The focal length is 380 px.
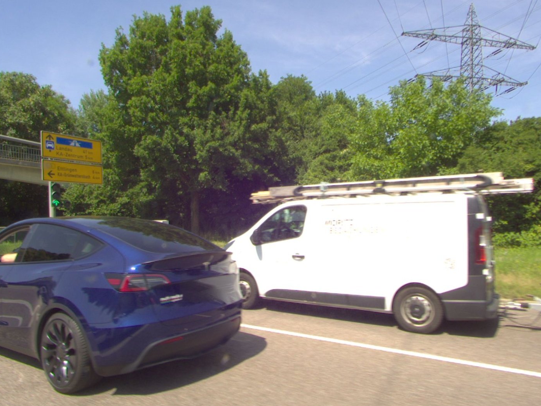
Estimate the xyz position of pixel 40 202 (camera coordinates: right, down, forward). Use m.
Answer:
(-25.27, -0.02, 42.88)

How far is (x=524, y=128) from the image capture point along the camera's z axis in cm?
1680

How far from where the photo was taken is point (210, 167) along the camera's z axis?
72.1 ft

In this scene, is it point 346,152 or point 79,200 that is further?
point 79,200

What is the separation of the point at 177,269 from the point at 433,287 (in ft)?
11.4

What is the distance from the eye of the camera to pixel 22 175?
28.4 metres

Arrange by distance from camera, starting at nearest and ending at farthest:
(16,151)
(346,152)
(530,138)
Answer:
(530,138), (346,152), (16,151)

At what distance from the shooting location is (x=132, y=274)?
3252 millimetres

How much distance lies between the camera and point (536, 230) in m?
14.7

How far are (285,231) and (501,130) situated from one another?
49.9 feet

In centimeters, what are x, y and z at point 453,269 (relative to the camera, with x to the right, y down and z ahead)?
(243, 85, 496)

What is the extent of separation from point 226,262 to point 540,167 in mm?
16053

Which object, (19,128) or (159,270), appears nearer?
(159,270)

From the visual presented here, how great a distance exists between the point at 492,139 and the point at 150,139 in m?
16.9

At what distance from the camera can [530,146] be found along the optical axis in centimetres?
1567

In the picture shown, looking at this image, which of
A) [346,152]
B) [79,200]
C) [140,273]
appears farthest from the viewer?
[79,200]

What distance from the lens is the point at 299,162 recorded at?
2590 centimetres

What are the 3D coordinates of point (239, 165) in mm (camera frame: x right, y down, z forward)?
(-1722, -2059, 21897)

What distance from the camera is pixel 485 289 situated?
187 inches

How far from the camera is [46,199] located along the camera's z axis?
40.6 metres

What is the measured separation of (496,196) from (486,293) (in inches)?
83.5

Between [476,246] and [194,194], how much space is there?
2222 centimetres

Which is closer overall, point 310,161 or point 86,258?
point 86,258
